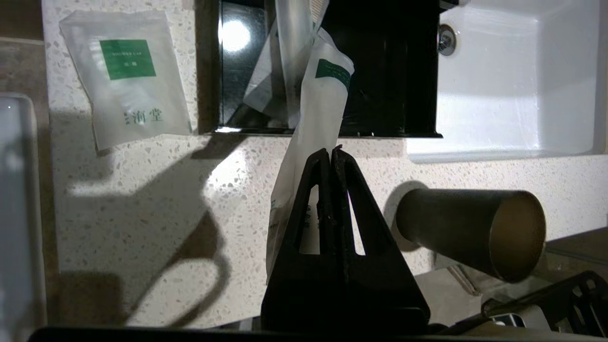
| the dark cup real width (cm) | 7.0 |
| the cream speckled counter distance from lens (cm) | 24.1 |
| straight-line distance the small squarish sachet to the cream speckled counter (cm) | 11.1 |
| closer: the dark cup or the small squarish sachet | small squarish sachet |
